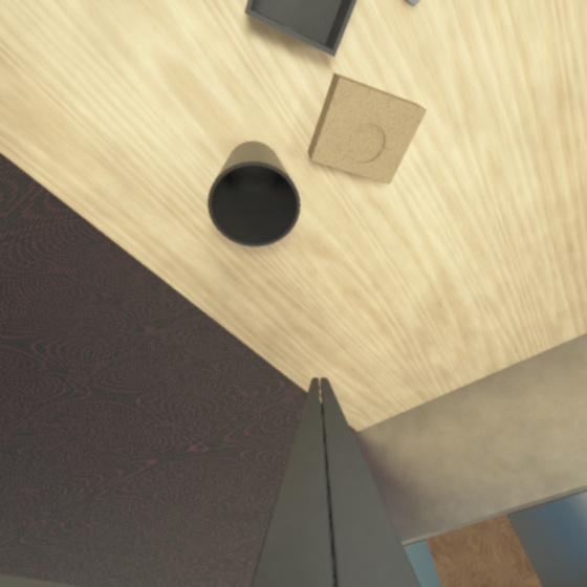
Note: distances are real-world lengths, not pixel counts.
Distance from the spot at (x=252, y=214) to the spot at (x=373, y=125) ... 0.138 m
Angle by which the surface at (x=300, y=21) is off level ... 0 degrees
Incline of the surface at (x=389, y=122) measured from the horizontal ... 0 degrees
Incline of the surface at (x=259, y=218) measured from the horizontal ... 82 degrees
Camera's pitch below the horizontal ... 50 degrees
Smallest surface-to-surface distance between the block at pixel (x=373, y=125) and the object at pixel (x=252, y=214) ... 0.026 m
